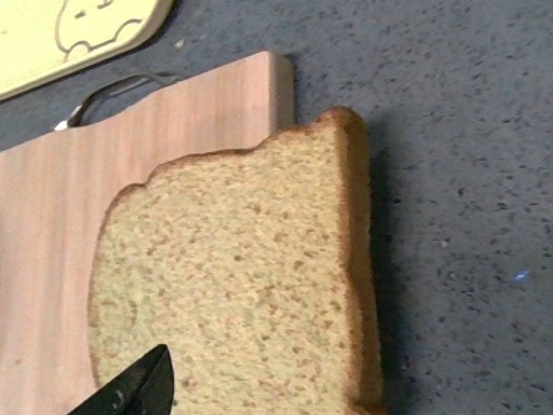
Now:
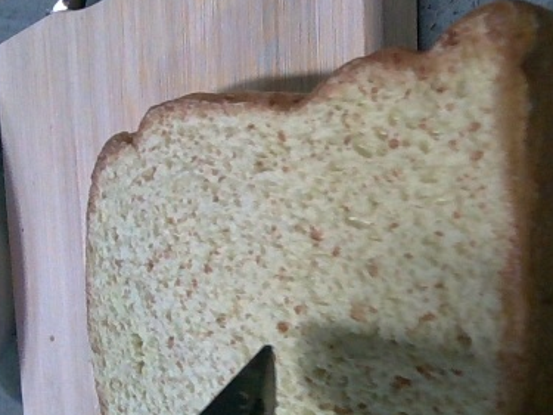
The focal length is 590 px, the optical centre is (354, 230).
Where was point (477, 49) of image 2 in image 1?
[328, 122]
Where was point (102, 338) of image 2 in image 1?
[100, 315]
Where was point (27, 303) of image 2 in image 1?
out of view
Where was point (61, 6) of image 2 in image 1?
[63, 126]
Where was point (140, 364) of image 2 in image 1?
[133, 317]
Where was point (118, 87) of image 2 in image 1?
[113, 169]
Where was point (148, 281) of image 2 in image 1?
[147, 262]
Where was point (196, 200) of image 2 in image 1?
[187, 207]
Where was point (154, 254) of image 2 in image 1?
[153, 244]
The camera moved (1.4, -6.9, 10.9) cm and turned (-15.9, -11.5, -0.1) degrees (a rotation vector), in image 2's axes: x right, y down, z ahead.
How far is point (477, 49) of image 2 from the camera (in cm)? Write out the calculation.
In image 1: (328, 122)
Lens distortion: small
With the camera's turn undone = (328, 122) rotated by (15.9, 11.5, 0.1) degrees = (452, -64)
Parallax in y = -64 - 49 = -113 px
Pixels from centre = -64 - 230 = -294 px
Depth = (focal length * move down - pixels from centre * move ahead) / parallax = (590 * (-6.9) - (-294) * 10.9) / (-113) = (-4071 - (-3204.6)) / (-113) = -866.4 / (-113) = 7.7 cm
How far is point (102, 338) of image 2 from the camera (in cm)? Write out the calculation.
In image 1: (100, 315)
Lens distortion: small
With the camera's turn undone = (100, 315) rotated by (15.9, 11.5, 0.1) degrees = (232, 149)
Parallax in y = 149 - 338 = -189 px
Pixels from centre = 149 - 230 = -81 px
Depth = (focal length * move down - pixels from centre * move ahead) / parallax = (590 * (-6.9) - (-81) * 10.9) / (-189) = (-4071 - (-882.9)) / (-189) = -3188.1 / (-189) = 16.9 cm
